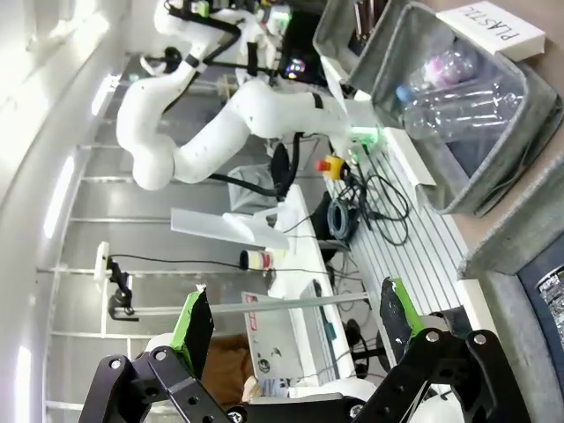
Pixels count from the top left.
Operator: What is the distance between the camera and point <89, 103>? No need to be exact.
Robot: approx. 333 cm
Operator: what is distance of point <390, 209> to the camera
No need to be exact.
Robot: approx. 85 cm
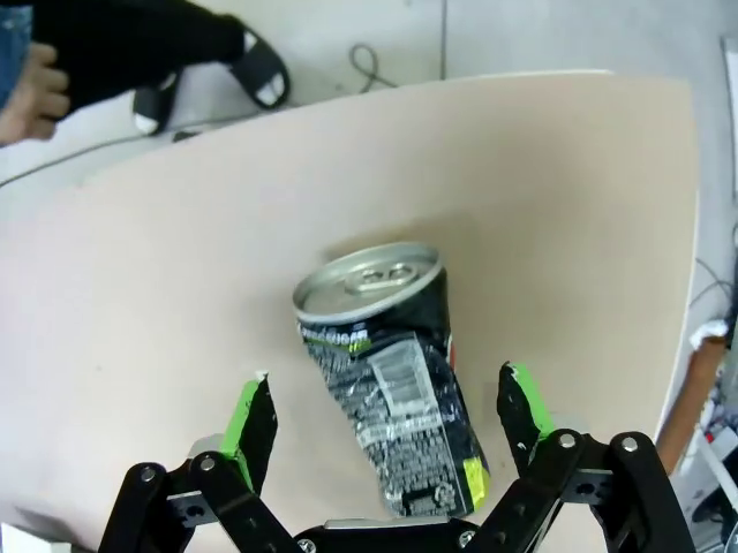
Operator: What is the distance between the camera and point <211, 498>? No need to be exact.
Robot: approx. 8 cm
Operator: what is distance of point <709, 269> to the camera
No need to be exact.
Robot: approx. 98 cm
